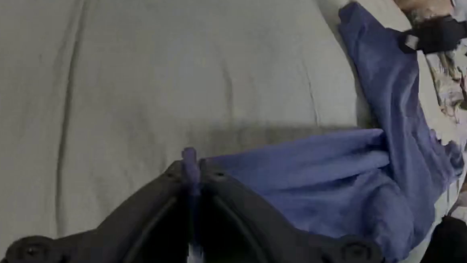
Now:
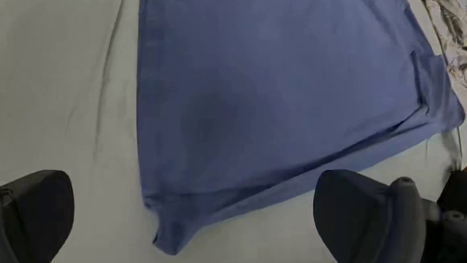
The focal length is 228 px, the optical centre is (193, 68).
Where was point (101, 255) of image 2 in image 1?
out of view
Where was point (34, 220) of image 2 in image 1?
on the gripper
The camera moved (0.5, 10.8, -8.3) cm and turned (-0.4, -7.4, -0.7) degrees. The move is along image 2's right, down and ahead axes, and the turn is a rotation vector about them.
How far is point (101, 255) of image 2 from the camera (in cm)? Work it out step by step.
In image 1: out of view, so can't triangulate
Depth ≈ 14.1 cm
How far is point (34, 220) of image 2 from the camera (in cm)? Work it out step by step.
In image 1: it moves with the camera, so can't triangulate
Depth ≈ 4.8 cm
